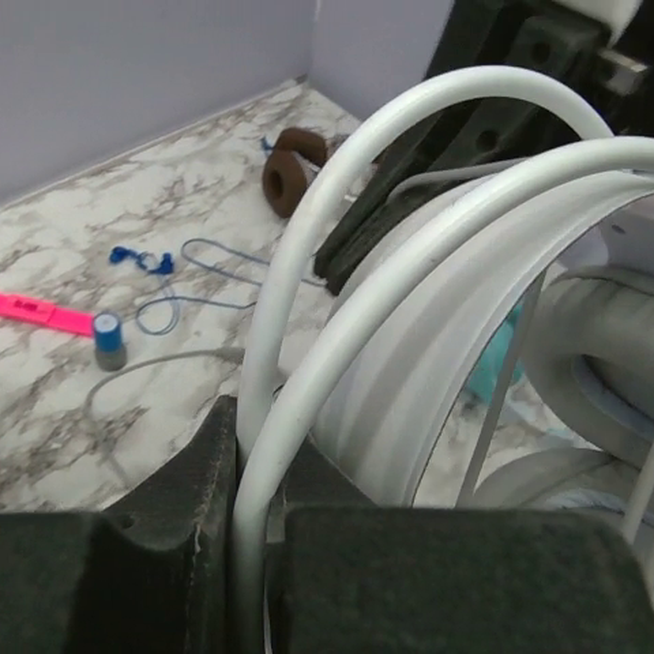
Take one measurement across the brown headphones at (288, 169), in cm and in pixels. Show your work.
Actual size: about 11.0 cm
Edge pixels: (267, 202), (313, 132)
Apparent size = sqrt((313 - 267)^2 + (202 - 132)^2) = 84 px
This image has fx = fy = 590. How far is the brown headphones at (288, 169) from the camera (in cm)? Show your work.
Depth = focal length * actual size / apparent size = 590 * 11.0 / 84 = 77.3 cm
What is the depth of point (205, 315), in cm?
66.6
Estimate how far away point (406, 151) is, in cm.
23.2
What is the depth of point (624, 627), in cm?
3.0
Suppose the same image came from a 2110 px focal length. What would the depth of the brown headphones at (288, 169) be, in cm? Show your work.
Depth = focal length * actual size / apparent size = 2110 * 11.0 / 84 = 276.3 cm
